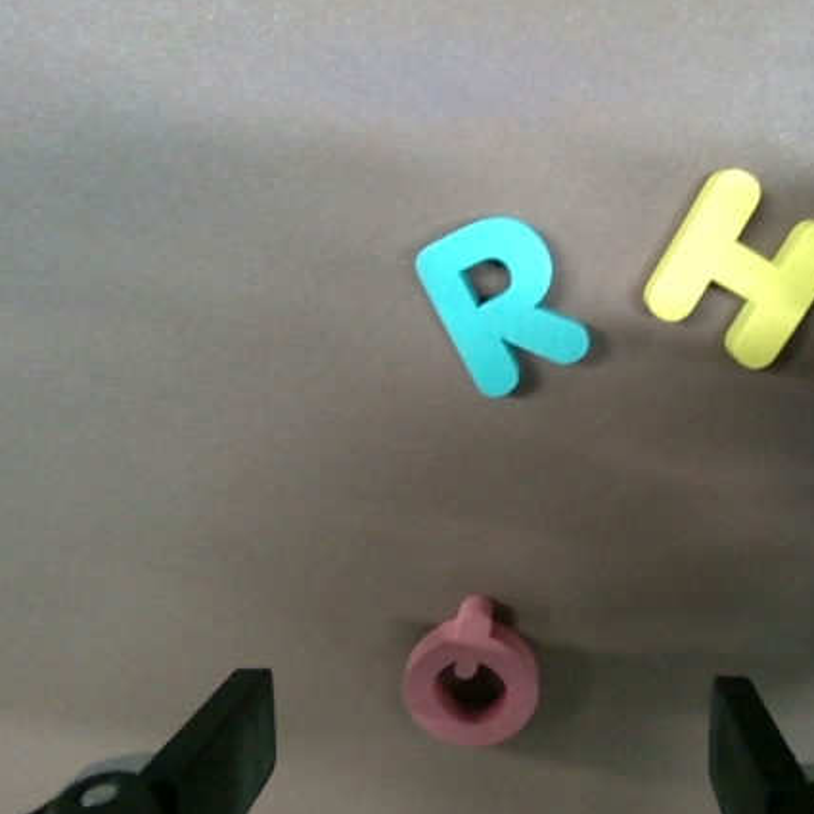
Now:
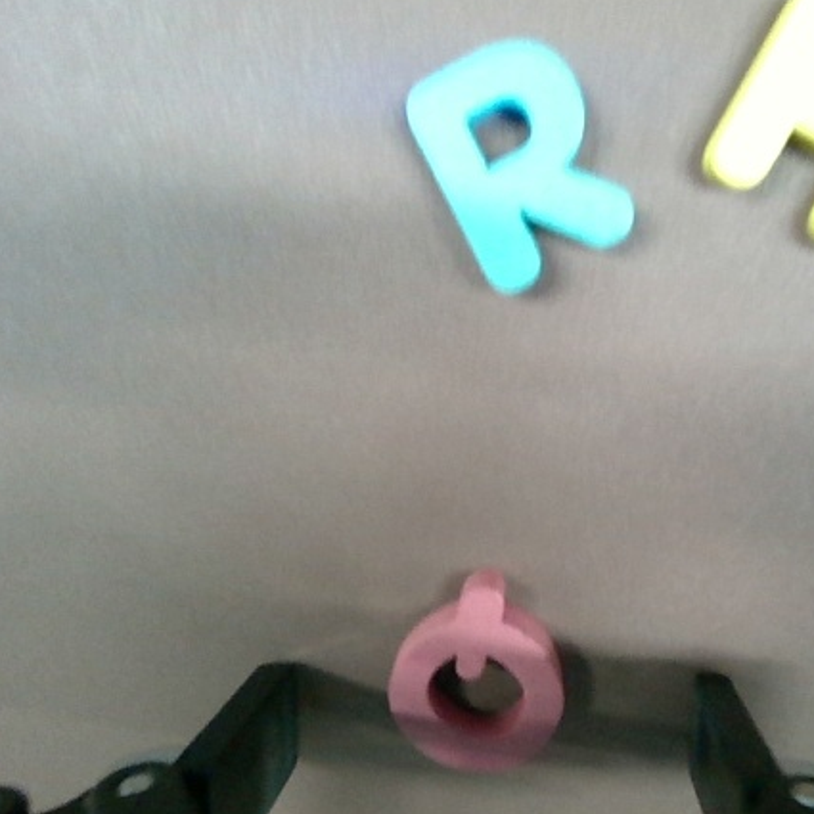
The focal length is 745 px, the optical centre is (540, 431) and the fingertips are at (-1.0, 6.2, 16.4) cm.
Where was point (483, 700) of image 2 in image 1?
[477, 692]
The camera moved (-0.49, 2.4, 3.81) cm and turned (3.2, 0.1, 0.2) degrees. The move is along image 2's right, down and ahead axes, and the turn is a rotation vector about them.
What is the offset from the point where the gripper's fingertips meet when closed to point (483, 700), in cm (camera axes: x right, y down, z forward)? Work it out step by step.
In image 1: (477, 692)
Lens distortion: small
Without the rotation = (477, 692) rotated by (-3.2, -0.1, -0.2) degrees = (475, 740)
Disparity in y = 740 - 700 = 40 px
Pixels from centre = 740 - 431 = 309 px
Depth = (focal length × move down - pixels from centre × move ahead) / disparity = (745 × 2.4 - 309 × 3.81) / 40 = (1788 - 1177.29) / 40 = 610.71 / 40 = 15.3 cm
Right of the camera = (x - centre x) × depth / focal length = (483 - 540) × 15.3 / 745 = -1.2 cm
Down from the camera = (y - centre y) × depth / focal length = (700 - 431) × 15.3 / 745 = 5.5 cm
Offset = (right, down, depth) - fingertips = (-1.2, 5.5, 15.3) - (-1.0, 6.2, 16.4) = (-0.2, -0.7, -1.1) cm
Between the fingers? yes
